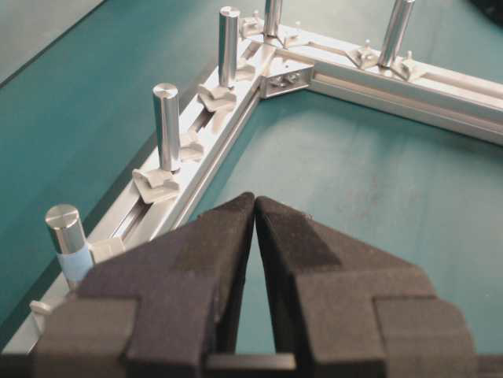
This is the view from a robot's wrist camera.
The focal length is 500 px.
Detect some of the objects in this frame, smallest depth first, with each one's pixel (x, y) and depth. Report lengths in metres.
1. silver metal cylinder: [63, 221], 0.180 m
2. silver metal cylinder: [165, 95], 0.231 m
3. silver metal cylinder: [229, 16], 0.283 m
4. silver metal cylinder: [393, 20], 0.324 m

